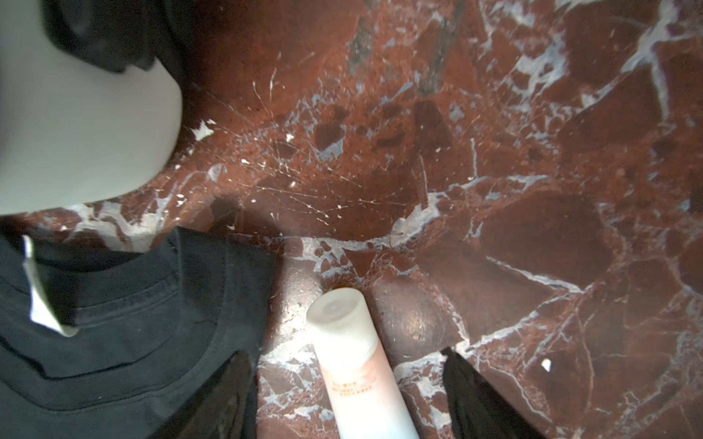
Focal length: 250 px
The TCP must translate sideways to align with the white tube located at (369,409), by 1.5 centimetres to the right.
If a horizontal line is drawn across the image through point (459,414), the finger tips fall above it.
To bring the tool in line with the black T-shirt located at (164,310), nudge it left.
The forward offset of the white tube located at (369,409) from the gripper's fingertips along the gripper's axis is 1.0 centimetres.
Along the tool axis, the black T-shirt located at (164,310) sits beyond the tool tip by 3.6 centimetres.
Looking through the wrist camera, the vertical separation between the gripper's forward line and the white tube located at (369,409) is 4.8 centimetres down.
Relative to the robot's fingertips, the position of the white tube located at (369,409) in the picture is lower.
